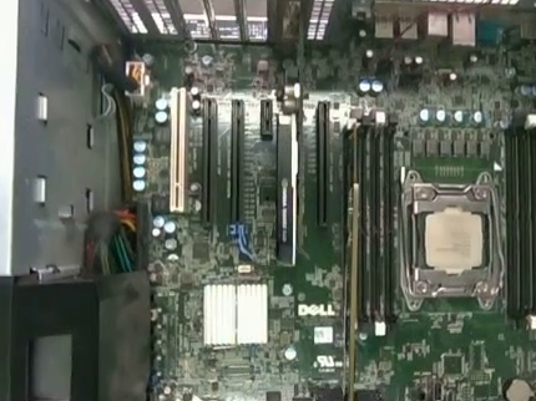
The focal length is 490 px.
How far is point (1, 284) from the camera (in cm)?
19.8
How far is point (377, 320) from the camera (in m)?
0.35
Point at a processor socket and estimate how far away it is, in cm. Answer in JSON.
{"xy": [455, 235], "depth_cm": 36.3}
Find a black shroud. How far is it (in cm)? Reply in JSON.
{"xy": [34, 380], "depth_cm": 21.3}
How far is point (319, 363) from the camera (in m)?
0.36
